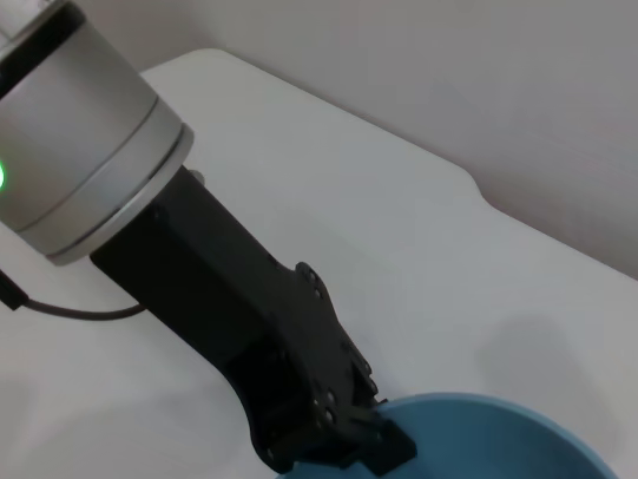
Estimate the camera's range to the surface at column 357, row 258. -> ~471 millimeters
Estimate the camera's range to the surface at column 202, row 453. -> ~374 millimeters
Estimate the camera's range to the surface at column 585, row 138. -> ~443 millimeters
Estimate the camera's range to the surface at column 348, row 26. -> ~552 millimeters
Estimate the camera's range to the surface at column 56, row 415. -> ~406 millimeters
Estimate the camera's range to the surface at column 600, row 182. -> ~455 millimeters
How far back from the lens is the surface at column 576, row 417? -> ~366 millimeters
